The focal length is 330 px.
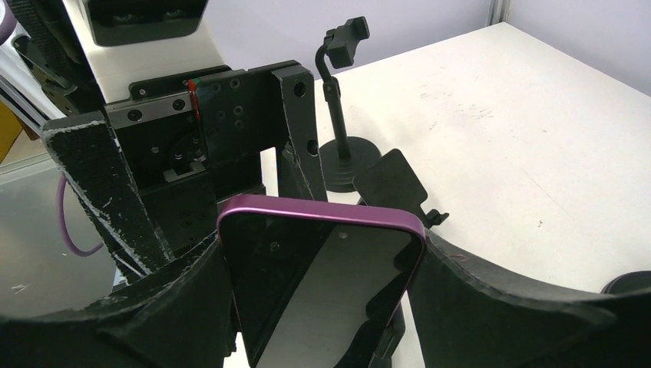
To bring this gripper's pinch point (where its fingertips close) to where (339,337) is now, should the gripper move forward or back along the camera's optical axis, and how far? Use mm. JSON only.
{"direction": "back", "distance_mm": 21}

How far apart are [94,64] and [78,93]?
12.1 centimetres

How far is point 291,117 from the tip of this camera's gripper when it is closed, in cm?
6.1

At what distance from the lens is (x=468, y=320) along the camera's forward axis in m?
0.09

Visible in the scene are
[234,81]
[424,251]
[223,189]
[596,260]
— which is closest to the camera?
[424,251]

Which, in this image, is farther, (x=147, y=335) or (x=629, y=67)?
(x=629, y=67)

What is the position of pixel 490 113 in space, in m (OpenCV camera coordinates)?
(0.273, -0.123, 0.549)

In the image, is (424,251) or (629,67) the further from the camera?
(629,67)

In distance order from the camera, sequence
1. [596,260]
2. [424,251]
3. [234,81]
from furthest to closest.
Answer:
[596,260] > [234,81] > [424,251]

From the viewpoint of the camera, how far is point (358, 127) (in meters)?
0.58

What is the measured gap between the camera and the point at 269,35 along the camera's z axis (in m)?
0.67

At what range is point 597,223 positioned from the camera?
0.39m

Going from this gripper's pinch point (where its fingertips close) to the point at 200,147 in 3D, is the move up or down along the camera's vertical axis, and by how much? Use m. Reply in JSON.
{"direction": "up", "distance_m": 0.039}

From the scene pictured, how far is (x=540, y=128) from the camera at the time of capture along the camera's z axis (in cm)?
50.5

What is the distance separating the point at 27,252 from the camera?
523mm

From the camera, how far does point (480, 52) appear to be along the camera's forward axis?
676mm

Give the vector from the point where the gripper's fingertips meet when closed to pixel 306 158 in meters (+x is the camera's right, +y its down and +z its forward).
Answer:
(-0.009, -0.034, 0.033)

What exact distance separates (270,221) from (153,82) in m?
0.10

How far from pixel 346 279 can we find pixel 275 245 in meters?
0.03

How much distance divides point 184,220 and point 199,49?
94 millimetres

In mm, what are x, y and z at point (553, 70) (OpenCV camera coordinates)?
(411, -212, 594)

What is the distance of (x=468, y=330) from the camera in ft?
0.29

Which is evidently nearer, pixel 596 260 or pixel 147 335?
pixel 147 335

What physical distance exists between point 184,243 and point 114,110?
87 mm

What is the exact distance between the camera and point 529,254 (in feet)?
1.24

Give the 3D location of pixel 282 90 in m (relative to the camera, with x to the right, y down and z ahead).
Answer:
(-0.022, -0.049, 0.167)

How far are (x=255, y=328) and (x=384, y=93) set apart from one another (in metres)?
0.58
